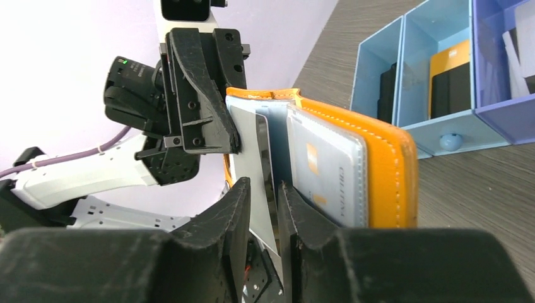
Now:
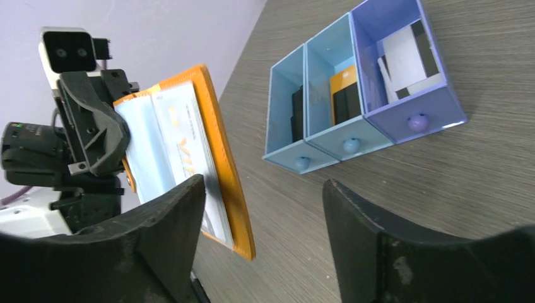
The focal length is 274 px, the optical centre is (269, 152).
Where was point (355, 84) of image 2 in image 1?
[466, 65]
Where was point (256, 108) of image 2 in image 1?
[338, 86]
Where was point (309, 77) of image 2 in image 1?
[405, 56]
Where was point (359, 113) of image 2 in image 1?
[468, 103]
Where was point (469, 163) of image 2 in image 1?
out of view
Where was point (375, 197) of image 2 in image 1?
[473, 204]
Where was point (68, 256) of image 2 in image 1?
on the gripper
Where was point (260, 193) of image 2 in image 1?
hidden
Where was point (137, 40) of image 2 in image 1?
[223, 14]
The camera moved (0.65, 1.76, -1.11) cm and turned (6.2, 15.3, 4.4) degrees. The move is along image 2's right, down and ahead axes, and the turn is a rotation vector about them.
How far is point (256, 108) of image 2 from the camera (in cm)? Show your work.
Same point in image 1: (338, 86)
Lens distortion: small
Corrected for the turn = (338, 86) rotated by (-6.2, -15.3, -4.4) degrees = (259, 116)
Shift in y = 116 − 108 = 8 px, too small to triangulate
Depth ≈ 57.2 cm
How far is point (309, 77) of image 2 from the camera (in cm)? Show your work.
Same point in image 1: (405, 56)
Lens distortion: small
Corrected for the turn = (405, 56) rotated by (-6.2, -15.3, -4.4) degrees = (314, 88)
Shift in y = 88 − 77 = 11 px
Pixels from centre = 88 − 152 = -64 px
Depth = (focal length × move down − pixels from centre × move ahead) / shift = (274 × 1.76 − (-64) × (-1.11)) / 11 = (482.24 − 71.04) / 11 = 411.2 / 11 = 37.4 cm
